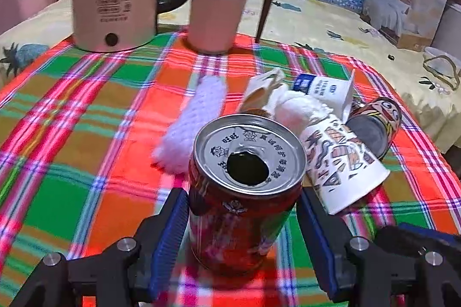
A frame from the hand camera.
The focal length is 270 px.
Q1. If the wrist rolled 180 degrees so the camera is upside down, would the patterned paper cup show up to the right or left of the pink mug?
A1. Left

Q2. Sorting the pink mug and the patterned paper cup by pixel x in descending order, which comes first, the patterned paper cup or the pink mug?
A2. The patterned paper cup

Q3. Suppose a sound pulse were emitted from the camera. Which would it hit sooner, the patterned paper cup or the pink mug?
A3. The patterned paper cup

